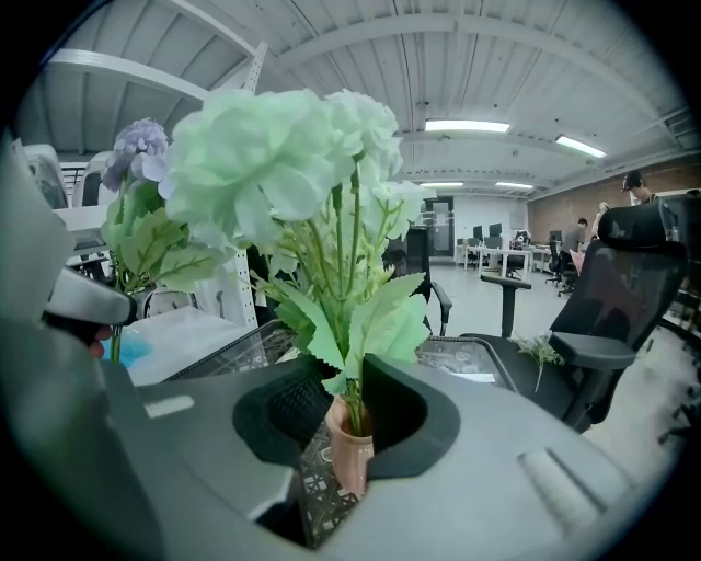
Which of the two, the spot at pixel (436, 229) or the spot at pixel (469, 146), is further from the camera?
spot at pixel (436, 229)
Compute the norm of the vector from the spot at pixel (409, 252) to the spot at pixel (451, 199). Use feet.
14.9
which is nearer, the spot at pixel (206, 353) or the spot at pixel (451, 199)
spot at pixel (206, 353)
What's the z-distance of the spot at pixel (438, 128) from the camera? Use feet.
5.5
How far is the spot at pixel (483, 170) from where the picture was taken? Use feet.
11.1
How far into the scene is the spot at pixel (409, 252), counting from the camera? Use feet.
3.3
